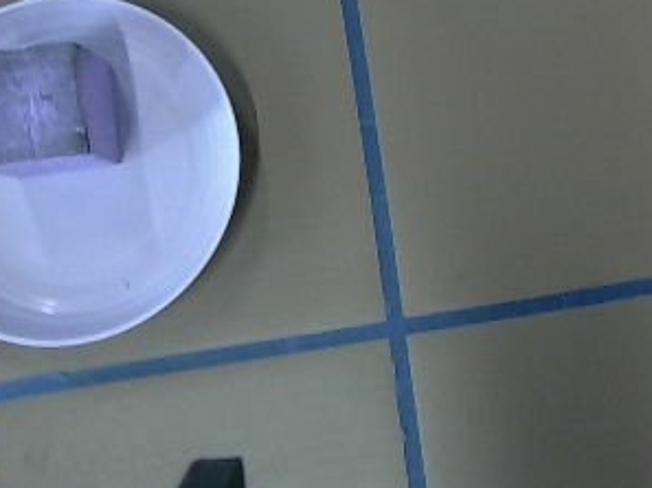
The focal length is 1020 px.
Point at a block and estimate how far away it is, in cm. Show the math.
Position in the image: (47, 97)
Edge pixels: (38, 46), (48, 170)
Span in pixels = sqrt((48 - 38)^2 + (170 - 46)^2) = 124 px
Actual span ≈ 6.7 cm
Distance from the camera = focal length * actual span / span in pixels = 1020 * 6.7 / 124 = 55.1 cm
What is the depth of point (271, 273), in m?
0.588
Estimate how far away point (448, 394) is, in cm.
58.0
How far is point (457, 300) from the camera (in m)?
0.588
